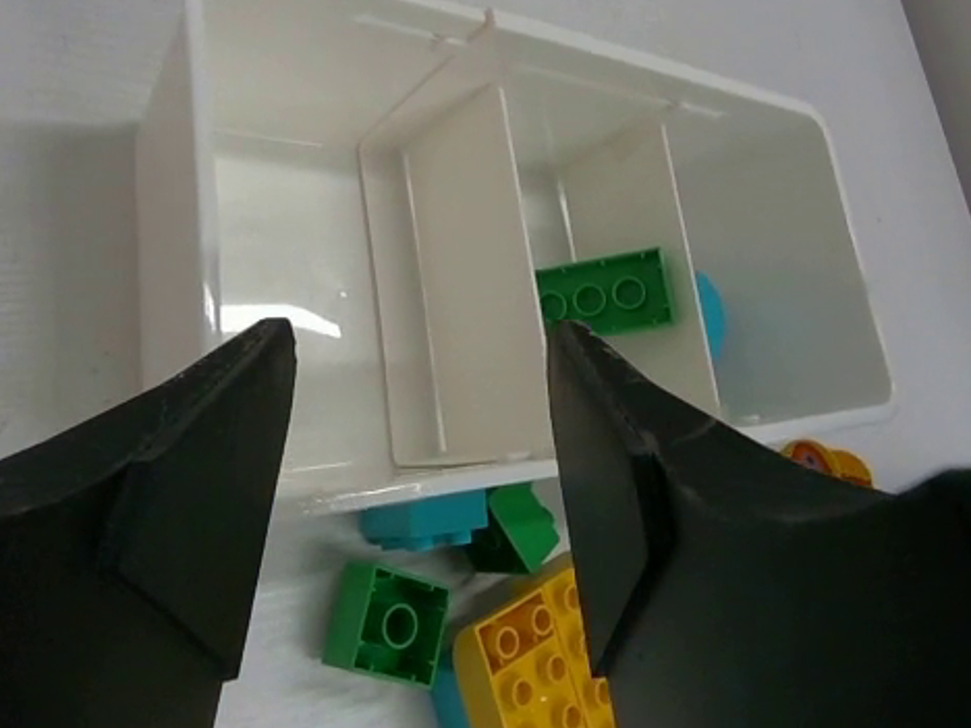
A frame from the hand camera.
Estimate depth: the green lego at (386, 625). Its depth is about 260 millimetres.
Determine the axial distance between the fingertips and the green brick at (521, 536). 18 millimetres in the pointing direction.
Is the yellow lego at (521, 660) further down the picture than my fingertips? Yes.
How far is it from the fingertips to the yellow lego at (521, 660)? Roughly 161 millimetres.
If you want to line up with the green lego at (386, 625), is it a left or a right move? The green lego at (386, 625)? left.
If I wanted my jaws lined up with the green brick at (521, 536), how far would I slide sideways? Close to 26 millimetres right.
